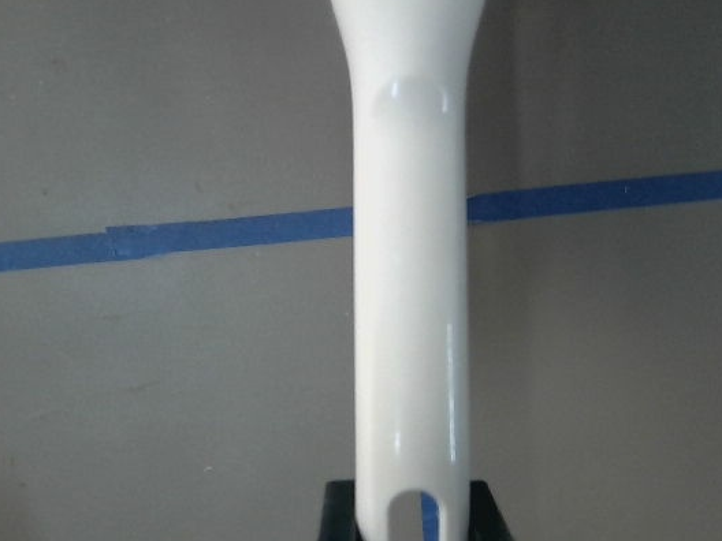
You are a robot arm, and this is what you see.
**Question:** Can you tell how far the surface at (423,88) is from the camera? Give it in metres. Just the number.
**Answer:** 0.133

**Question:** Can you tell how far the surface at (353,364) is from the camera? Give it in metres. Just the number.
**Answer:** 0.226

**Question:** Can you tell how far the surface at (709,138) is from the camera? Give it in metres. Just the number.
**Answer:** 0.210

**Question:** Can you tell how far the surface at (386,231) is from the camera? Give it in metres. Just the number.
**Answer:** 0.132

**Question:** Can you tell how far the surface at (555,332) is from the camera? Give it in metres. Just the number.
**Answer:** 0.226

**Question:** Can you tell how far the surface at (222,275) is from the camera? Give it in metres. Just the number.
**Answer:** 0.215

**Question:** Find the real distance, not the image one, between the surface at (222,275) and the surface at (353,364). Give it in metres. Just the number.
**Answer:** 0.056

